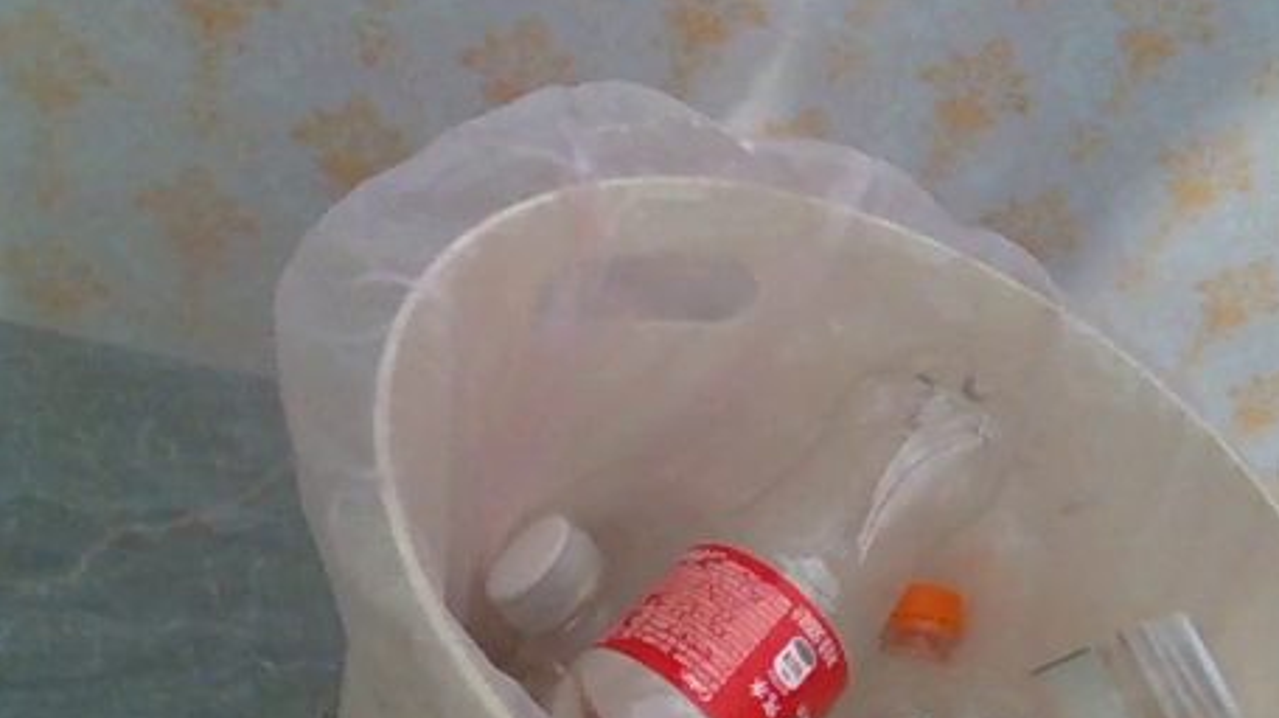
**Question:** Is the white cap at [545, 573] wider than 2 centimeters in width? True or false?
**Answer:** true

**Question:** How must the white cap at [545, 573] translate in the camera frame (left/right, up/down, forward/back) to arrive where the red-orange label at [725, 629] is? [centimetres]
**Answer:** 5.9 centimeters to the right, 0.6 centimeters down and 8.5 centimeters back

